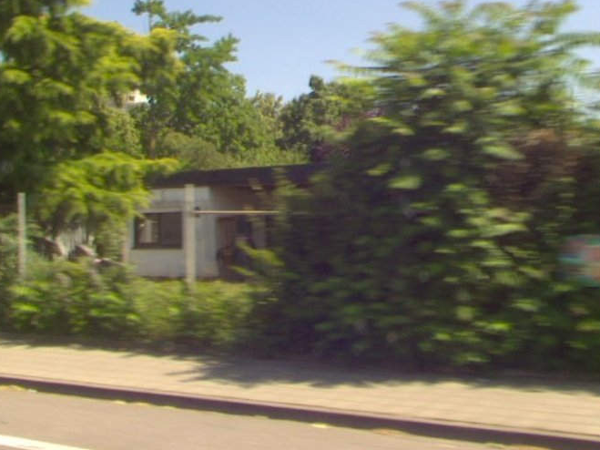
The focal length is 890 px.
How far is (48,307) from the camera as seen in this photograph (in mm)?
12986

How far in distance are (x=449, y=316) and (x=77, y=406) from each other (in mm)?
4001

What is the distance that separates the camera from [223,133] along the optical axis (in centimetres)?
6081

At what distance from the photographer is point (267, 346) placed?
35.4 ft

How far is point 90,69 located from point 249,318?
237 inches

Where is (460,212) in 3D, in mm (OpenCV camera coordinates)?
(1697, -121, 9362)

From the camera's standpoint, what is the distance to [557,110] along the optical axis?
32.5 ft

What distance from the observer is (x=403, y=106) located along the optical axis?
380 inches

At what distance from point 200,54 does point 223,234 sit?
7.41 m

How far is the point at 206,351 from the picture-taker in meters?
11.4

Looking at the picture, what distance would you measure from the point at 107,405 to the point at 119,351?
2.85m

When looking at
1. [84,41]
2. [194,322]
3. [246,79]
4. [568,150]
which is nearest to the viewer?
[568,150]

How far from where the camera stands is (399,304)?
9.88 metres

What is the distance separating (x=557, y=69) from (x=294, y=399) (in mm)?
4248

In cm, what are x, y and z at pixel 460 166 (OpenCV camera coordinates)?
(173, -60, 957)

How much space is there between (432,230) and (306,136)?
39513 mm

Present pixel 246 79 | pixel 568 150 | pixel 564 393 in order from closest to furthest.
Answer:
pixel 564 393 → pixel 568 150 → pixel 246 79

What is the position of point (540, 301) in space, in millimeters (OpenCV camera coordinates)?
(2489, 760, 9142)

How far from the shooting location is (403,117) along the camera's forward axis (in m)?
9.54

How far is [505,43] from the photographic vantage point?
31.3 ft

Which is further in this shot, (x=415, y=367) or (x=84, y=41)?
(x=84, y=41)

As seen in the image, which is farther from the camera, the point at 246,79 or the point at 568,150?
the point at 246,79
